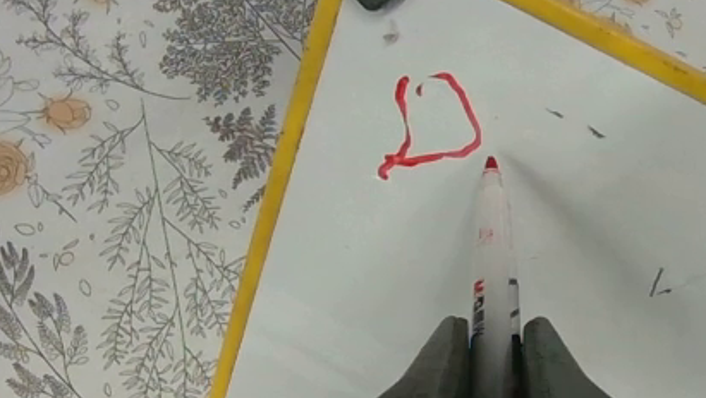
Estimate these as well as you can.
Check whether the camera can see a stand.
no
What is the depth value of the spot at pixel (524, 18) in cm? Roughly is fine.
around 18 centimetres
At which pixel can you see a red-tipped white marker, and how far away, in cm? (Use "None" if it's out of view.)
(493, 254), 15 centimetres
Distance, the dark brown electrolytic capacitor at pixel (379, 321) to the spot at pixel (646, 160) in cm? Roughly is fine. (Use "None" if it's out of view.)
None
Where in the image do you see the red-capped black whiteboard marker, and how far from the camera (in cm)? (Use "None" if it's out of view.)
None
